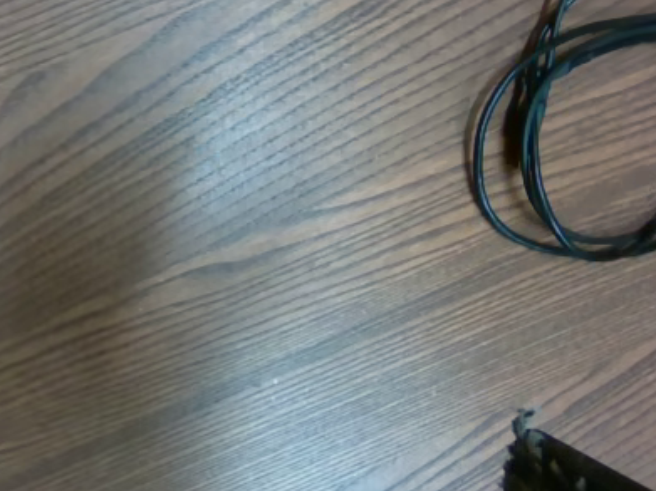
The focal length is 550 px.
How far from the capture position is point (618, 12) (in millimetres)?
337

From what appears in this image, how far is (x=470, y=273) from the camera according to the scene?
0.335 m

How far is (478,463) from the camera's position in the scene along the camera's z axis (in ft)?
1.165

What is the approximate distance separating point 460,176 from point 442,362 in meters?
0.111

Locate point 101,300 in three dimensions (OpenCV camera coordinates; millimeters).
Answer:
(-122, 30, 280)

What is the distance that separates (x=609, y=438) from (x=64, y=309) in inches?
13.77

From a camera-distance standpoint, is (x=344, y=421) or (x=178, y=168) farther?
(x=344, y=421)

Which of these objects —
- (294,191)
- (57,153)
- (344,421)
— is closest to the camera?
(57,153)

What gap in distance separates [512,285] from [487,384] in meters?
0.063

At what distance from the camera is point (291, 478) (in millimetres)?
323

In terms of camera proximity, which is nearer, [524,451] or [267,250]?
[524,451]

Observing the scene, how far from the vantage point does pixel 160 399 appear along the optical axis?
29.5 cm

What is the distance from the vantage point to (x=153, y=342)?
0.290 m

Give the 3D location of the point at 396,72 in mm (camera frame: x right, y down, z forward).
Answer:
(36, -94, 307)

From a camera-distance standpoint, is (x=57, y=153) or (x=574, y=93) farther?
(x=574, y=93)

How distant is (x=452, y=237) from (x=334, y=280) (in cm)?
7.3

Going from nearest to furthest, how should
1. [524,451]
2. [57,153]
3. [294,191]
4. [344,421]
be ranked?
[524,451] < [57,153] < [294,191] < [344,421]

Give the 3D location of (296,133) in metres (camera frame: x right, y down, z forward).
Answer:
(-0.018, -0.061, 0.297)

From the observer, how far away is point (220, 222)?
0.292 meters

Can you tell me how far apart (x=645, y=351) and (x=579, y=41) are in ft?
0.645

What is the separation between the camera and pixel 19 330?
0.885 ft

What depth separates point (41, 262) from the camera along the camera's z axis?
269 millimetres

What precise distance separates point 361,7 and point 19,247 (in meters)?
0.221
